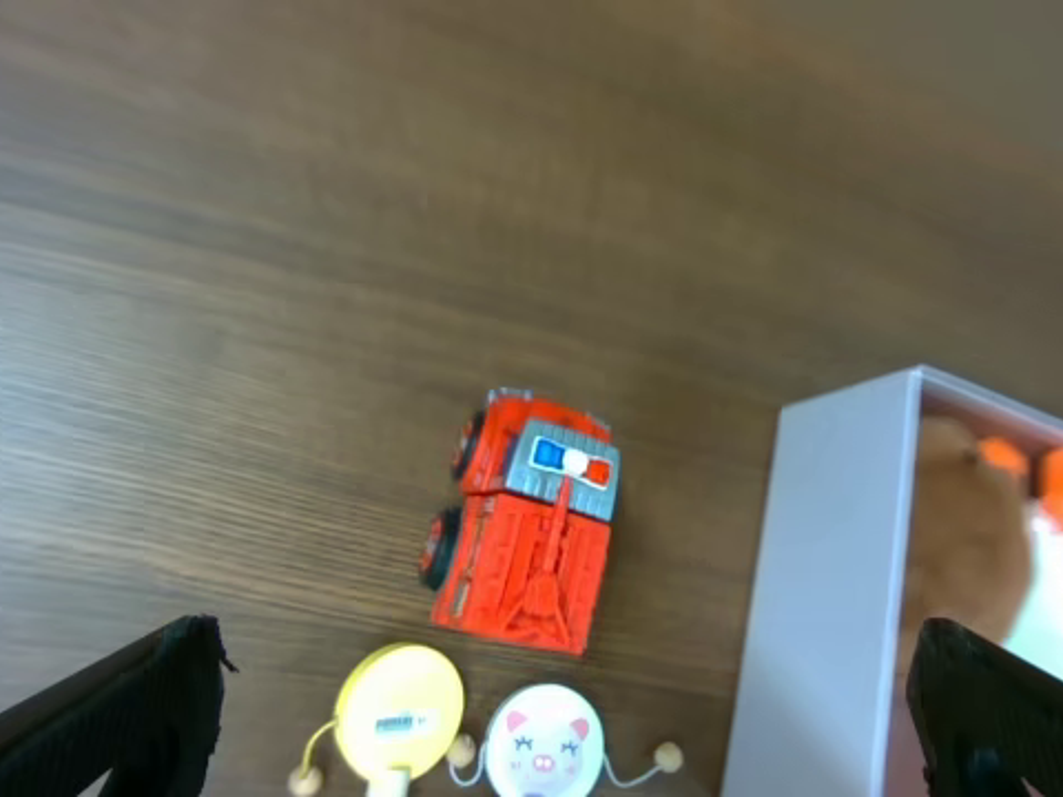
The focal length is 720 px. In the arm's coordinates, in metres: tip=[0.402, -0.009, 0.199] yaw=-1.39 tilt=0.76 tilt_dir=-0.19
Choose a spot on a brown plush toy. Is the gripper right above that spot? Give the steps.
Brown plush toy: at (971, 545)
Spot straight below the gripper: (393, 600)
Gap right in the image ≈ 0.212 m
Gap up in the image ≈ 0.023 m
Image right, in the arm's axes = (cos(yaw), sin(yaw)) = (cos(-1.39), sin(-1.39)) = (0.180, -0.984)
Image up, in the arm's axes = (-sin(yaw), cos(yaw)) = (0.984, 0.180)
Move = gap right × image right + gap up × image up = 0.212 × (0.180, -0.984) + 0.023 × (0.984, 0.180) = (0.061, -0.204) m
New position = tip + move = (0.402, -0.009) + (0.061, -0.204) = (0.463, -0.213) m
Distance to move = √(0.061² + (-0.204)²) = 0.213 m
Lined up (within 0.02 m)? 0.213 ≥ 0.02, so no
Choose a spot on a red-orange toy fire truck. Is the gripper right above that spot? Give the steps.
Red-orange toy fire truck: at (517, 545)
Spot straight below the gripper: (393, 600)
Gap right in the image ≈ 0.032 m
Gap up in the image ≈ 0.021 m
Image right, in the arm's axes = (cos(yaw), sin(yaw)) = (cos(-1.39), sin(-1.39)) = (0.180, -0.984)
Image up, in the arm's axes = (-sin(yaw), cos(yaw)) = (0.984, 0.180)
Move = gap right × image right + gap up × image up = 0.032 × (0.180, -0.984) + 0.021 × (0.984, 0.180) = (0.026, -0.028) m
New position = tip + move = (0.402, -0.009) + (0.026, -0.028) = (0.428, -0.037) m
Distance to move = √(0.026² + (-0.028)²) = 0.038 m
Lined up (within 0.02 m)? 0.038 ≥ 0.02, so no
